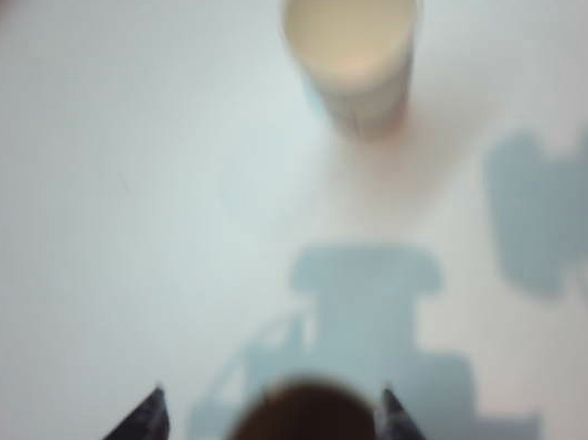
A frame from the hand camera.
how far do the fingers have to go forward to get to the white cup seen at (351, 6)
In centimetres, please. 23.8
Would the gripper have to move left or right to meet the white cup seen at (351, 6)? right
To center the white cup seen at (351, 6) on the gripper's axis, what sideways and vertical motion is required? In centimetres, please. 2.4 right, 4.2 up
